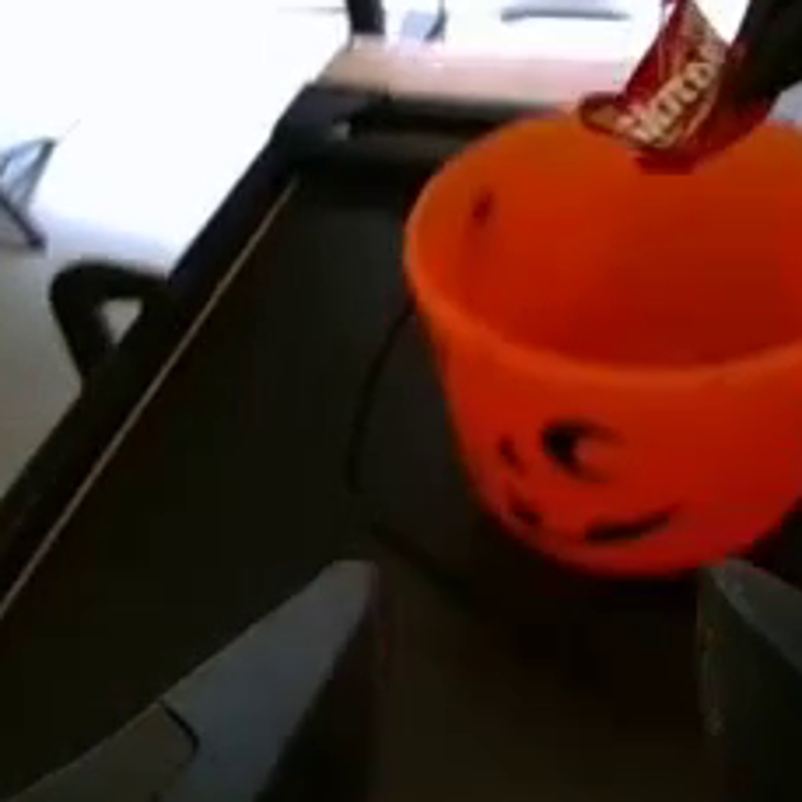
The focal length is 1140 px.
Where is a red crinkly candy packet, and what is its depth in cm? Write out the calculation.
Pixel: (674, 113)
Opposite edges: (639, 149), (725, 42)
Span in the image = √((725 − 639)² + (149 − 42)²) = 137 px
True span ≈ 4.6 cm
Depth = focal length × true span ÷ span in the image = 1140 × 4.6 ÷ 137 = 38.3 cm
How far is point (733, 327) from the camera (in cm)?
50.4
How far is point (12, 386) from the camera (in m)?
1.94
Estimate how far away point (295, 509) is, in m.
0.52
